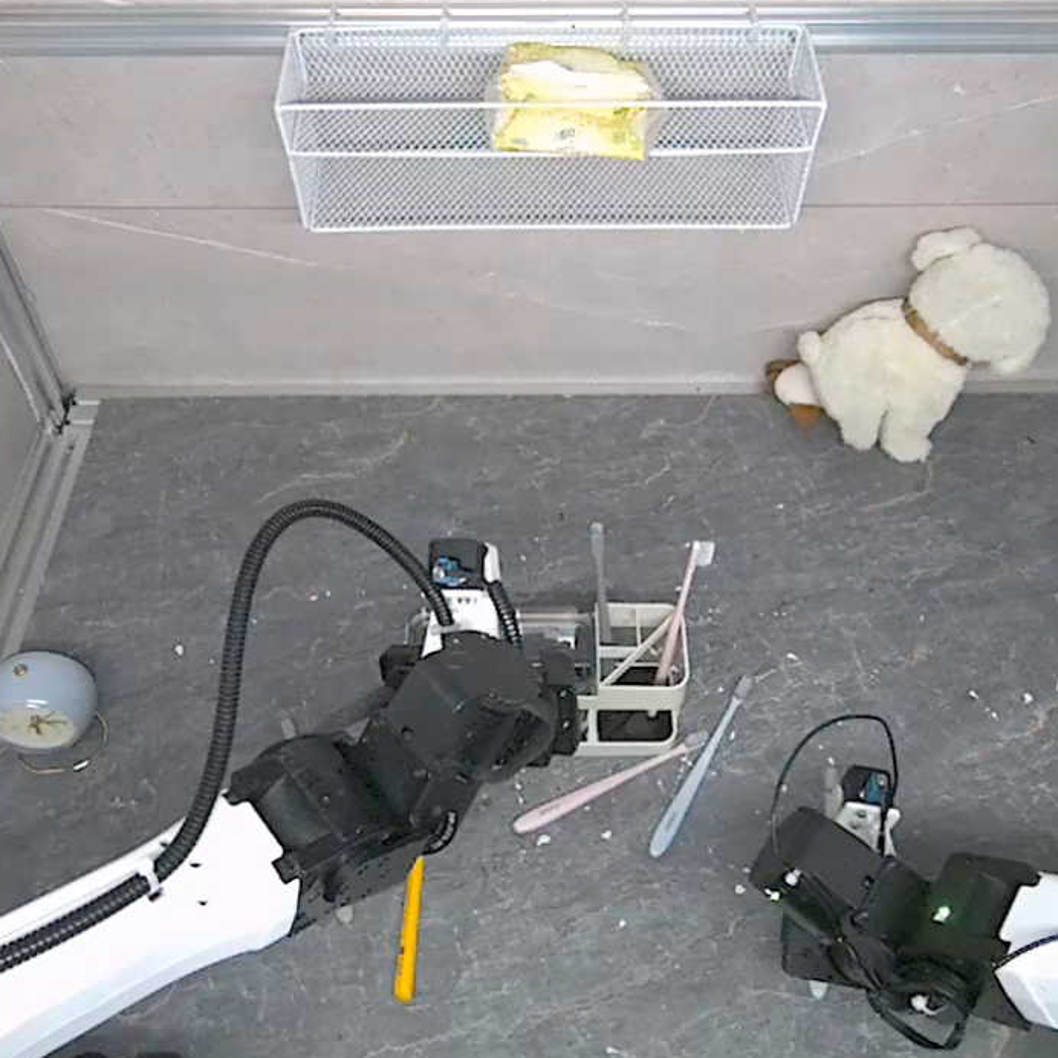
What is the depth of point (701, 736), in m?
0.963
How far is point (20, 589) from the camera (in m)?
1.096
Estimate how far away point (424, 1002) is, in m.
0.831
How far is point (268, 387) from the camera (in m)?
1.270
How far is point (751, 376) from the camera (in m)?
1.254
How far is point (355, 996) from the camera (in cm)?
83.6
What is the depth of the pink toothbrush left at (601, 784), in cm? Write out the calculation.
Edges: (509, 830), (693, 739)
True size ≈ 17.5 cm
Size in the image = √((693 − 509)² + (830 − 739)²) = 205 px
Focal length ≈ 1110 px
Depth = focal length × true size ÷ size in the image = 1110 × 17.5 ÷ 205 = 94.8 cm
